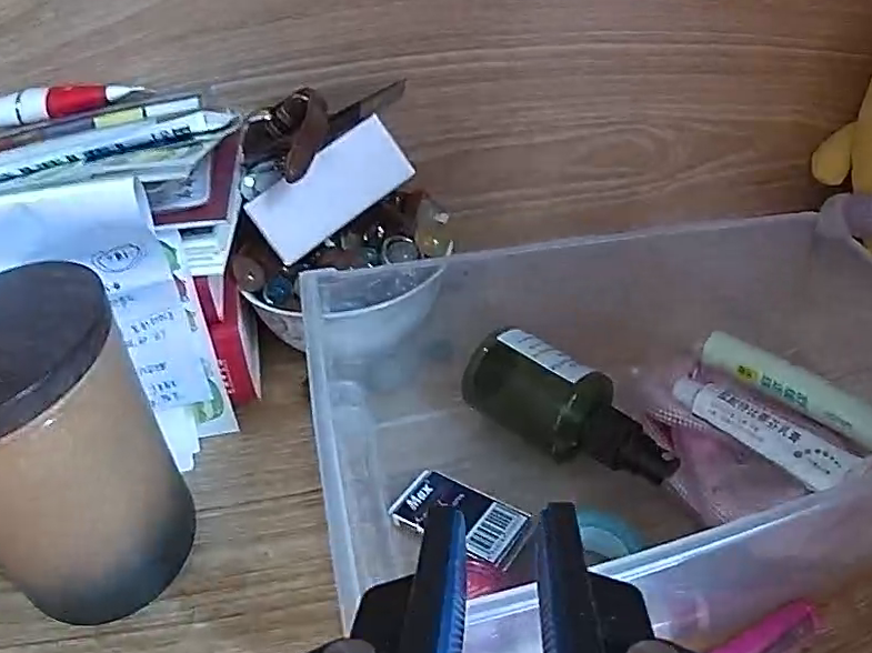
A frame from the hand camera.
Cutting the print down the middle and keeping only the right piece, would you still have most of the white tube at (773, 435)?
yes
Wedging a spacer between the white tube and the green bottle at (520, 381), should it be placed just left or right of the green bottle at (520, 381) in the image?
right
